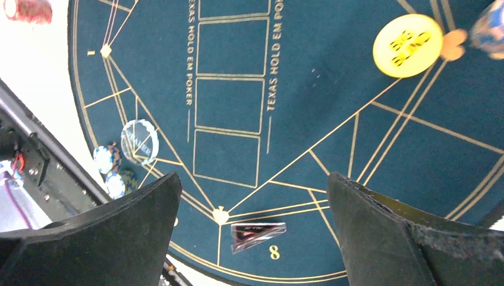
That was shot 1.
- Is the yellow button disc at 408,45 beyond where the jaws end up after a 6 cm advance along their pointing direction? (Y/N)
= Y.
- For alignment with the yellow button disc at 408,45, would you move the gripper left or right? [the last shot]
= right
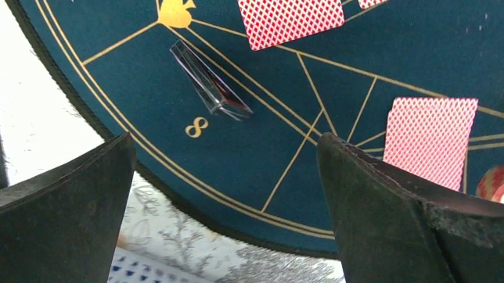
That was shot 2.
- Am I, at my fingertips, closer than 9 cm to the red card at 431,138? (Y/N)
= N.
